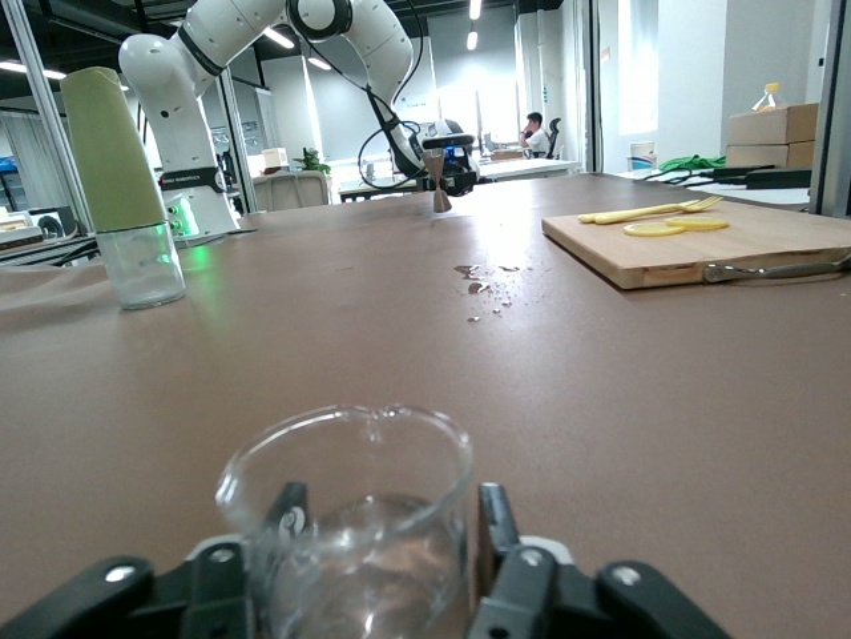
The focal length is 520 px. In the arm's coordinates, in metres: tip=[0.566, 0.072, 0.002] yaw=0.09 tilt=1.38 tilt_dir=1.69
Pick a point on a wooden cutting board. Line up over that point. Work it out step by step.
Wooden cutting board: at (763, 236)
Spot straight below the gripper: (395, 511)
Error right in the image ≈ 0.305 m
Error up in the image ≈ 0.303 m
Image right, in the arm's axes = (cos(yaw), sin(yaw)) = (cos(0.09), sin(0.09)) = (0.996, 0.090)
Image up, in the arm's axes = (-sin(yaw), cos(yaw)) = (-0.090, 0.996)
Move = error right × image right + error up × image up = 0.305 × (0.996, 0.090) + 0.303 × (-0.090, 0.996) = (0.277, 0.329) m
Target = tip + move = (0.566, 0.072) + (0.277, 0.329) = (0.843, 0.401) m
Length of the move = √(0.277² + 0.329²) = 0.430 m
Lined up already (within 0.02 m)? 0.430 ≥ 0.02, so no
